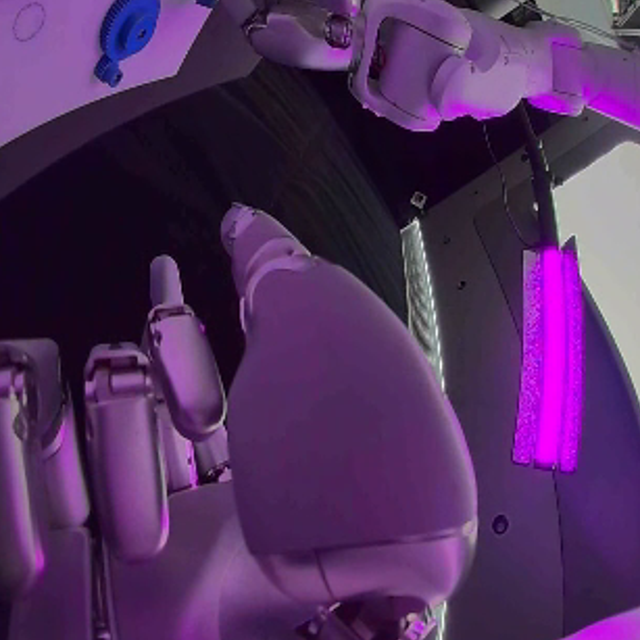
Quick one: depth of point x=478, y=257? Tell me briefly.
About 203.1cm.
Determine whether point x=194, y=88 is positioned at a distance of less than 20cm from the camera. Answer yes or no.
No
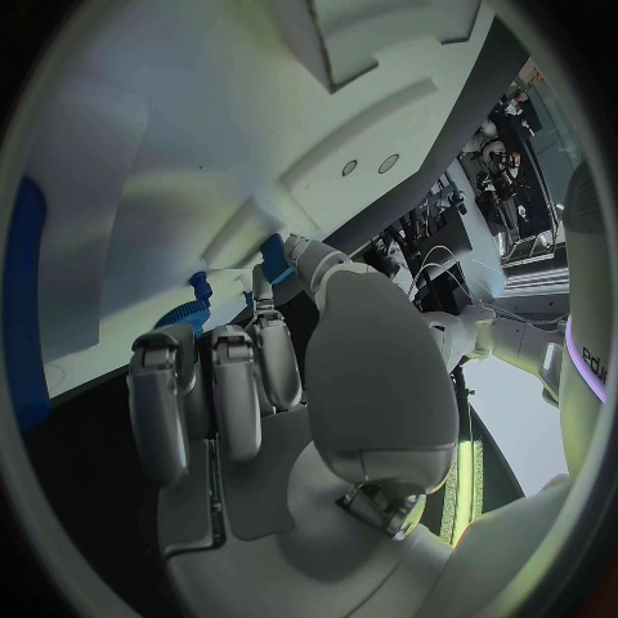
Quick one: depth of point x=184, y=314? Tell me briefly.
About 14.0cm.
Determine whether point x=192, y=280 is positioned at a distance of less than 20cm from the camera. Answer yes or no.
Yes
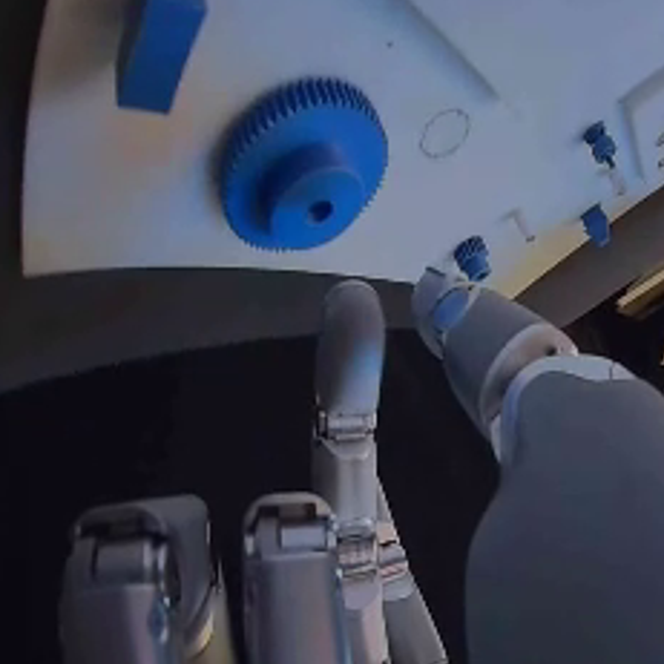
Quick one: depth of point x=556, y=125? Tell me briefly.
About 17.9cm.
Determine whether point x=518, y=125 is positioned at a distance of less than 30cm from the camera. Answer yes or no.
Yes
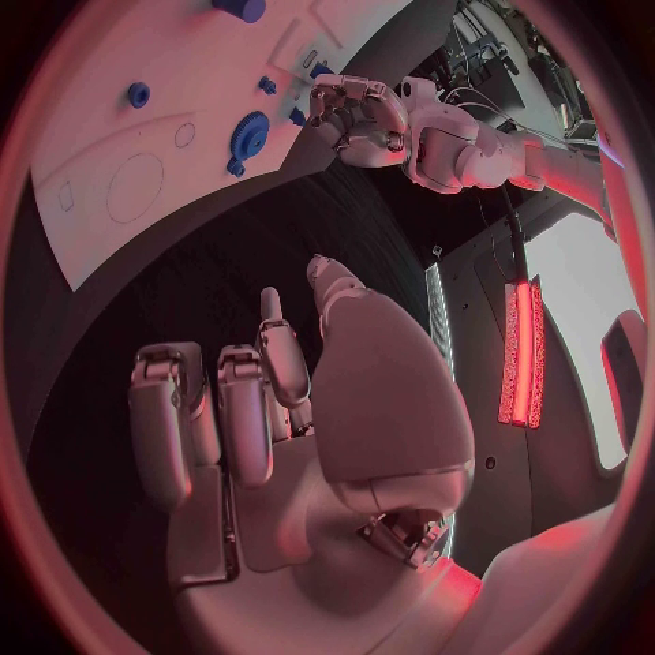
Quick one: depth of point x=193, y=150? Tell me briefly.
About 13.8cm.
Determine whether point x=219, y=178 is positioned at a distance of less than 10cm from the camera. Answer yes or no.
No
